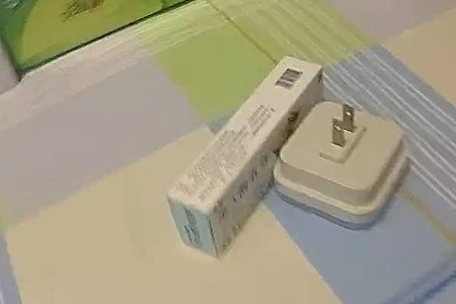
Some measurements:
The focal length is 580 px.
Prompt: Is the long white carton near column 216, row 196 too wide for the robot's fingers, which open to 2in? Reply YES or NO.
Response: NO

Prompt: To get to the white plug adapter, must the long white carton near column 216, row 196 move right or left in the picture?
Response: right

Prompt: Quick check: is the white plug adapter more than 4in wide? Reply YES or NO.
Response: NO

